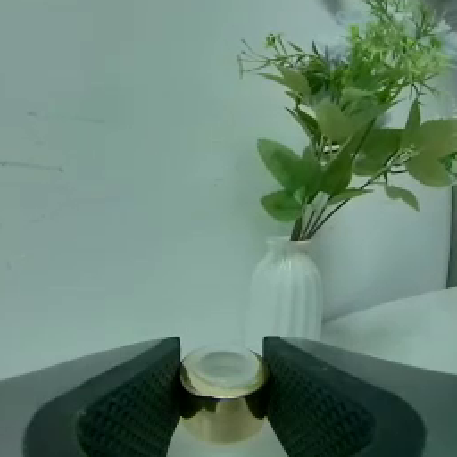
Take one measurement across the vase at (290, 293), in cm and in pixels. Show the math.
Physical span ~ 5.9 cm
Edges: (249, 293), (322, 293)
Span in pixels = 322 - 249 = 73 px
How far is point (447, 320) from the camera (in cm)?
30.5
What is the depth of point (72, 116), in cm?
17.6
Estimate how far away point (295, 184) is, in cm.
19.4
